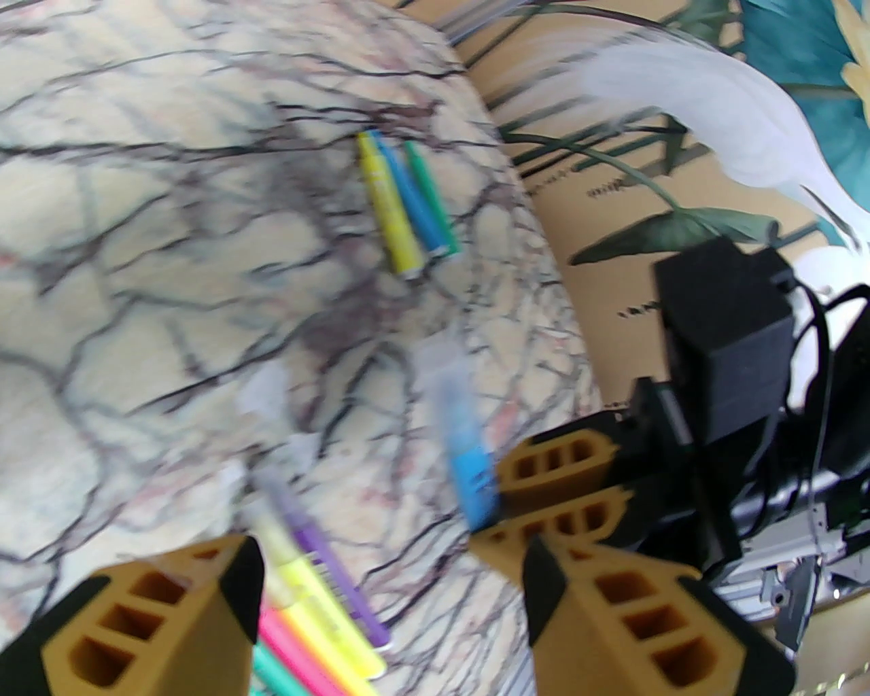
If this photo were converted to a disparity image with closer points shown lighter, which would be lighter, the purple pen @ (300, 523) or the blue pen @ (421, 216)? -> the purple pen
If the purple pen @ (300, 523) were slid sideways to the farther side edge of the photo, which edge would it reach, left or right? -> right
Subtracting the camera distance of the blue pen @ (421, 216) from that of the purple pen @ (300, 523), is the result negative or positive? -> negative
Which of the purple pen @ (300, 523) or the blue pen @ (421, 216) would a wiper moving downward from the image's top border reach sooner? -> the blue pen
